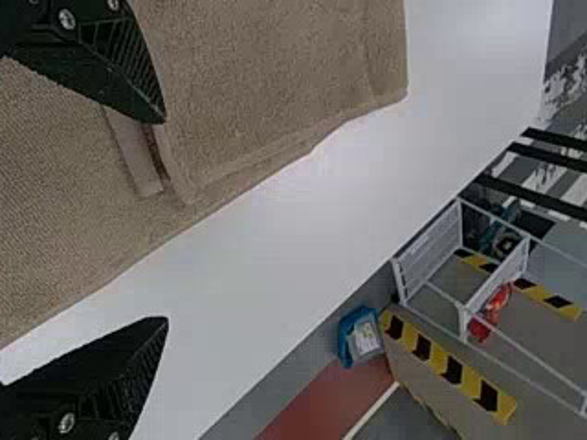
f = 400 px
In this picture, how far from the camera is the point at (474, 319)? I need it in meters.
1.815 m
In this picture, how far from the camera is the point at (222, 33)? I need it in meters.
0.262 m
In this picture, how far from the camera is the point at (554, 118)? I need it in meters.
2.713 m
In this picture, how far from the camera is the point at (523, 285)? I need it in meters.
2.110 m
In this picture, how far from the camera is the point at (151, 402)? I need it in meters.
0.376 m
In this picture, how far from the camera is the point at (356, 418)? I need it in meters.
2.649 m
